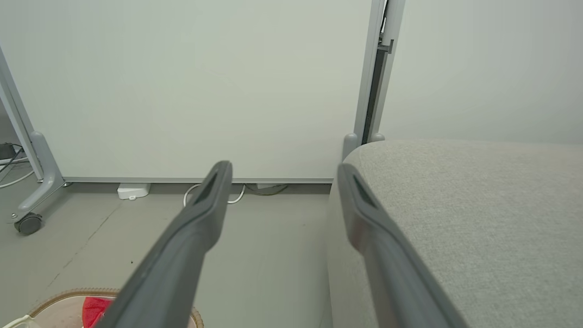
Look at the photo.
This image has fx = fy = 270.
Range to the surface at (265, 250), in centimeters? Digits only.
70.6
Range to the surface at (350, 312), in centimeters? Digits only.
32.0
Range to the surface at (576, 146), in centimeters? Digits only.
48.6
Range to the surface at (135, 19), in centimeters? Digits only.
61.0
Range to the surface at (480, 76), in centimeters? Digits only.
69.1
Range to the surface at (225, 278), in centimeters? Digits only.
63.2
